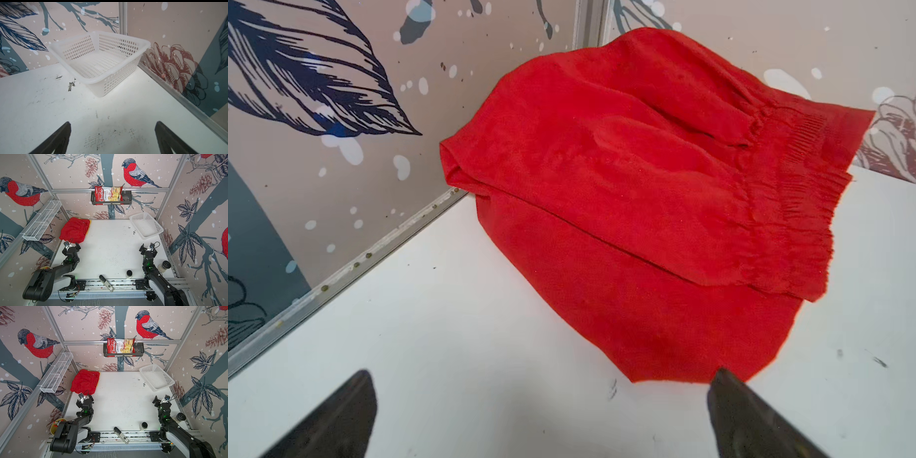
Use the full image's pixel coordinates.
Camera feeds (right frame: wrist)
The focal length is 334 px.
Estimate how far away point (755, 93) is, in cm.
28.2
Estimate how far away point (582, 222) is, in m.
0.21
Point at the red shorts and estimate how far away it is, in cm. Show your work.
Position in the image: (632, 191)
Edge pixels: (461, 128), (827, 276)
Span in pixels = √((827 − 461)² + (276 − 128)²) = 395 px
Physical span ≈ 25.4 cm
Distance = focal length × physical span ÷ span in pixels = 334 × 25.4 ÷ 395 = 21.5 cm
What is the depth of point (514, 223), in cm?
24.4
